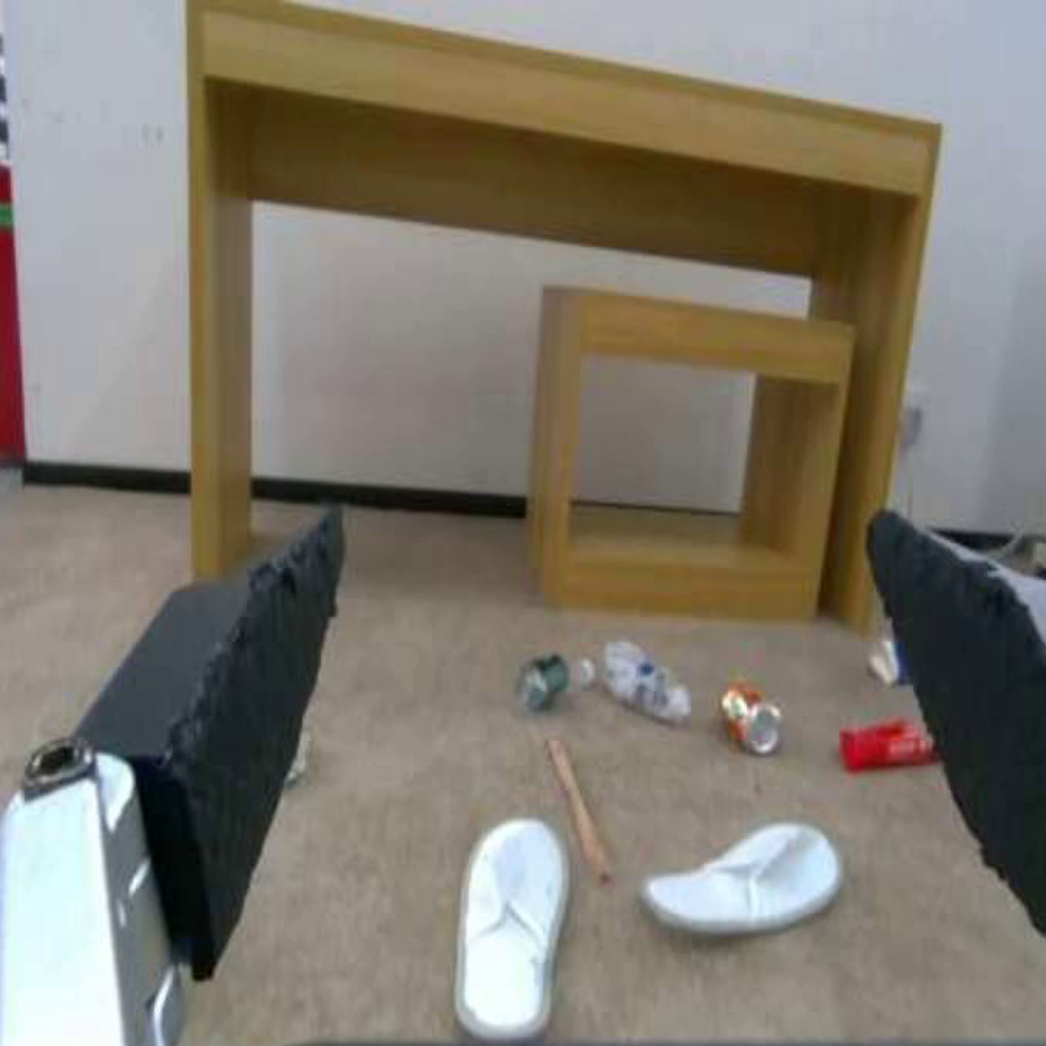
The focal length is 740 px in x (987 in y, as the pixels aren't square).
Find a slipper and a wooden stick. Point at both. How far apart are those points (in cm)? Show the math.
Slipper: pixel (514, 897), depth ≈ 72.6 cm
Wooden stick: pixel (591, 843), depth ≈ 84.2 cm
Offset across the image ≈ 8.4 cm
Depth offset = 84.2 − 72.6 = 11.6 cm
Total distance = √(offset across the image² + depth offset²) = √(8.4² + 11.6²) = 14.3 cm
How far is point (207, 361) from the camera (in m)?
1.26
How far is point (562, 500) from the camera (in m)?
1.44
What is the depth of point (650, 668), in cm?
114.7
